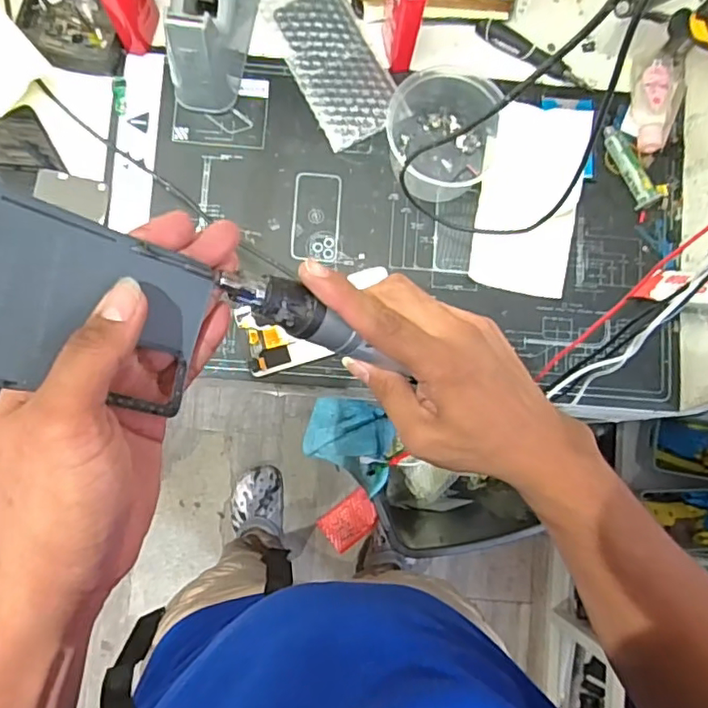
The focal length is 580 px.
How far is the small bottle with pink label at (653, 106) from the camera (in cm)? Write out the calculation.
Opposite edges: (659, 58), (642, 153)
True size ≈ 10.2 cm
Apparent size = √((659 - 642)² + (153 - 58)²) = 97 px
Distance = focal length × true size / apparent size = 580 × 10.2 / 97 = 61.0 cm
